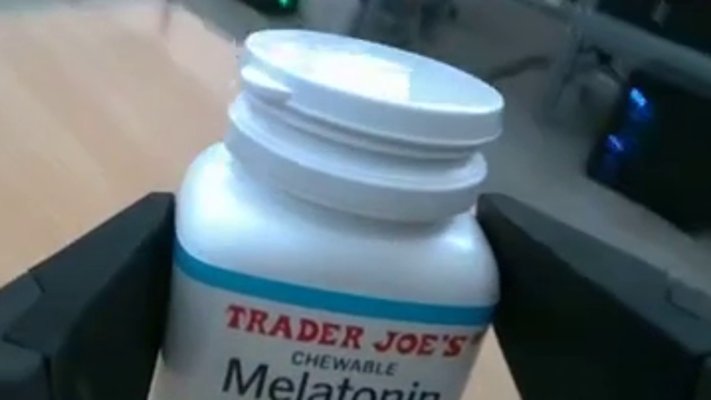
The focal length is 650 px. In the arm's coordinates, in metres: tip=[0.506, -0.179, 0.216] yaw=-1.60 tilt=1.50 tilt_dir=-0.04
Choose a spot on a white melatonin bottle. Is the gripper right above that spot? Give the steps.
White melatonin bottle: pixel (331, 286)
Where the gripper would land: (328, 236)
Error right in the picture ≈ -0.003 m
Error up in the picture ≈ -0.022 m
Picture right, in the arm's axes = (cos(yaw), sin(yaw)) = (cos(-1.60), sin(-1.60)) = (-0.029, -1.000)
Picture up, in the arm's axes = (-sin(yaw), cos(yaw)) = (1.000, -0.029)
Move = error right * picture right + error up * picture up = -0.003 * (-0.029, -1.000) + (-0.022) * (1.000, -0.029) = (-0.022, 0.004) m
Goal = tip + move = (0.506, -0.179) + (-0.022, 0.004) = (0.484, -0.175) m
Length of the move = sqrt((-0.022)^2 + 0.004^2) = 0.022 m
Lined up (within 0.02 m)? 0.022 >= 0.02, so no
